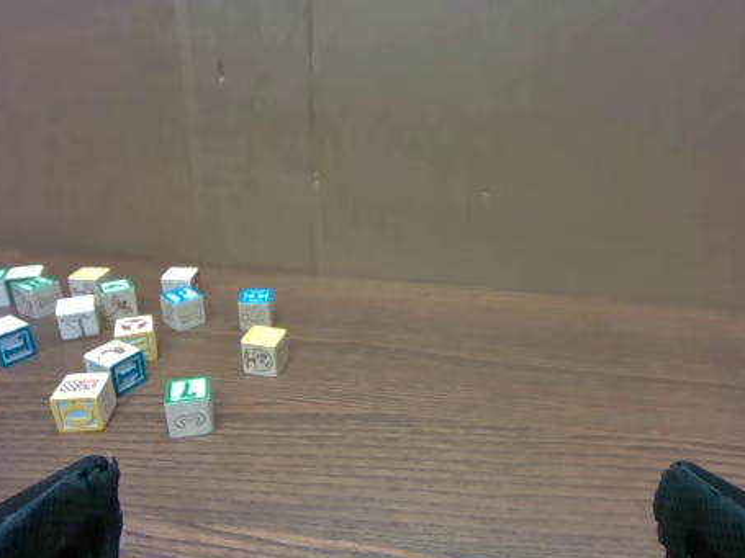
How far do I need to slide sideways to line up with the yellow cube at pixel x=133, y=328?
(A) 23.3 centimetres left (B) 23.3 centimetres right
A
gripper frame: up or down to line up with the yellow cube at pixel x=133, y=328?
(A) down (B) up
A
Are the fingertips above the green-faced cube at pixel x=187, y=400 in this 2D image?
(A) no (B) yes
A
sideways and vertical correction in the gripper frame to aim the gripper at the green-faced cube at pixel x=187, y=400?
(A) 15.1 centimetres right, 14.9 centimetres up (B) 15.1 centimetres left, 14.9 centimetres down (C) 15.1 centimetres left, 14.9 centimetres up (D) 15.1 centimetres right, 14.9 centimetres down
B
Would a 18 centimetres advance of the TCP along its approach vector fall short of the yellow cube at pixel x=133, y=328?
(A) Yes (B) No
A
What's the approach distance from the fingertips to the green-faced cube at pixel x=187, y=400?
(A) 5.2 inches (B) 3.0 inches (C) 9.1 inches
C
